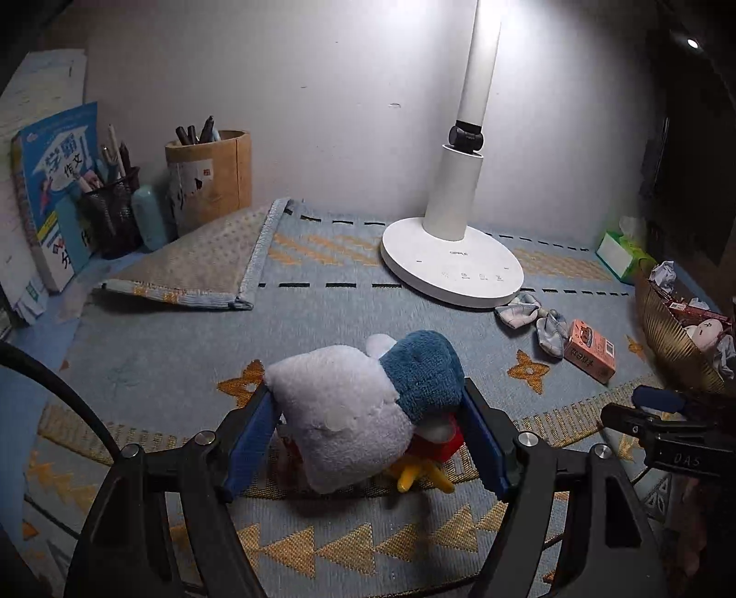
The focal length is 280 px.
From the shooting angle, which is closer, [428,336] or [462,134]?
[428,336]

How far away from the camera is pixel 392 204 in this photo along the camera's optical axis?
1.139ft

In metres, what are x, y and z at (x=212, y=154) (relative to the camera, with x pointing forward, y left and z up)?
(0.201, 0.137, 0.137)

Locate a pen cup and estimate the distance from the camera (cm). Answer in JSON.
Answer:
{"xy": [212, 180], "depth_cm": 21.5}

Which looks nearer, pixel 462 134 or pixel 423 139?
pixel 462 134

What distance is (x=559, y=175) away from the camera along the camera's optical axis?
327 mm

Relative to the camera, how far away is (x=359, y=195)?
335 mm

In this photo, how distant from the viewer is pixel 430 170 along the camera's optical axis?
321 millimetres

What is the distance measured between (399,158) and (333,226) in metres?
0.117

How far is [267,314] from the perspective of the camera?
208 mm

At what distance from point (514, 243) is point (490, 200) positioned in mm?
70

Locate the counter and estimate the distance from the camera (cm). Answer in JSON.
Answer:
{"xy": [161, 350], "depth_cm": 16.7}

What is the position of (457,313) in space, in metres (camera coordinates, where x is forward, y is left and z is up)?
(0.232, -0.078, -0.005)

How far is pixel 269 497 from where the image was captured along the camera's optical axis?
111 millimetres

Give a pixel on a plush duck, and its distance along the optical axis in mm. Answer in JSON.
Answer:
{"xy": [364, 405], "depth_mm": 94}

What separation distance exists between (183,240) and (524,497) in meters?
0.279

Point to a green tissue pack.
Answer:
(621, 255)

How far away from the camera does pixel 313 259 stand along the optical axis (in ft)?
0.892

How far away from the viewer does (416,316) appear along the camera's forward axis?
0.225m

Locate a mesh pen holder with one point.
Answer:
(113,212)

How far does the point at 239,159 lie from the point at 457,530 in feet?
1.070
